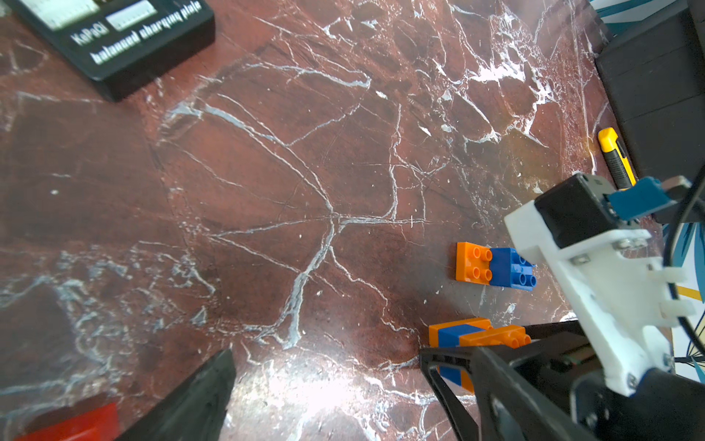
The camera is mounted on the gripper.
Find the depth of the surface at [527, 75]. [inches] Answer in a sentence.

Along the camera's viewing axis, the surface at [527, 75] is 12.4 inches out.

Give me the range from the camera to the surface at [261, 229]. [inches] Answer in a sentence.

The z-distance from the camera to the surface at [261, 229] is 5.8 inches.

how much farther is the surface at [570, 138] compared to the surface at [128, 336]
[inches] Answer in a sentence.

The depth of the surface at [570, 138] minus the depth of the surface at [128, 336] comes out to 9.4 inches.

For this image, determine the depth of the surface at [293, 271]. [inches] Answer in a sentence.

Along the camera's viewing axis, the surface at [293, 271] is 6.0 inches out.

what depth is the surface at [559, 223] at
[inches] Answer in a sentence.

From the viewpoint of this photo, the surface at [559, 223] is 5.0 inches away.

